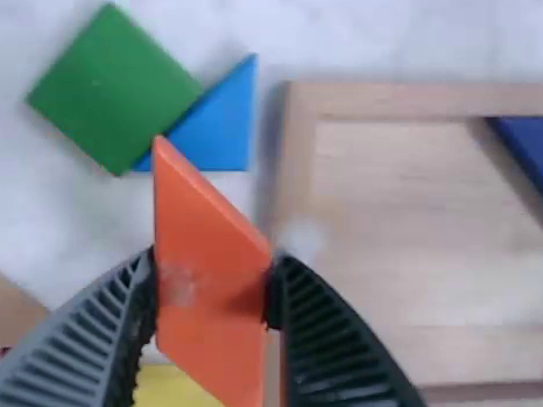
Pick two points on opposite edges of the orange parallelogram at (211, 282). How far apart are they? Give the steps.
True span ~ 2.5 cm
Opposite edges: (156, 284), (265, 281)
Span in the image = sqrt((265 - 156)**2 + (284 - 281)**2) = 109 px
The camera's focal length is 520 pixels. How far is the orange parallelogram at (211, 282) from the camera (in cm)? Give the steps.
Distance = focal length * true span / span in the image = 520 * 2.5 / 109 = 11.9 cm
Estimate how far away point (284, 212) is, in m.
0.167
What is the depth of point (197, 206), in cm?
11.3
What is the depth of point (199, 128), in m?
0.151
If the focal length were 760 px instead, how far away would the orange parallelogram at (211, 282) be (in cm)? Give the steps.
Distance = focal length * true span / span in the image = 760 * 2.5 / 109 = 17.4 cm
